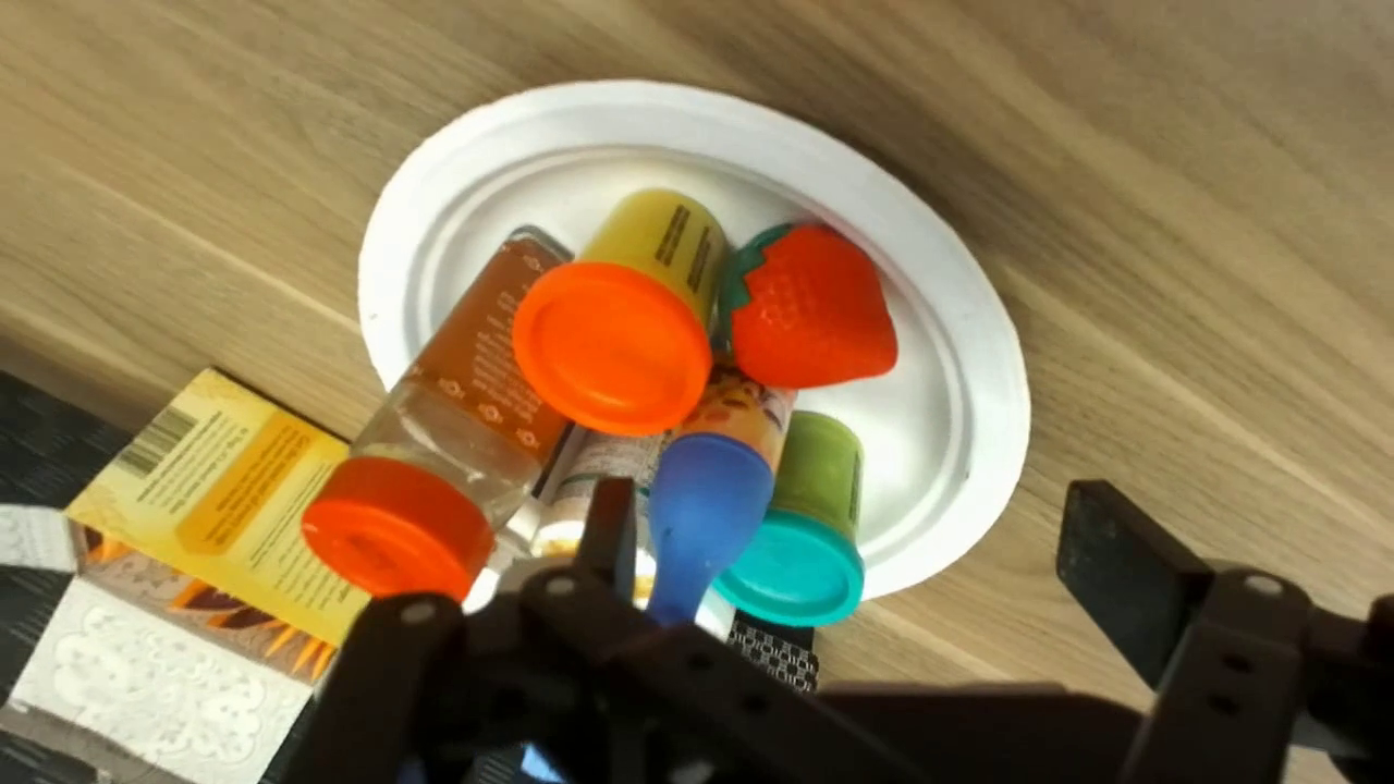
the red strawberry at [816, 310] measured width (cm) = 4.2
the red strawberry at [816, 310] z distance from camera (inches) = 8.0
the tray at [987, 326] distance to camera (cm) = 20.9
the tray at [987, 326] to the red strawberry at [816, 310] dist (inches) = 1.8
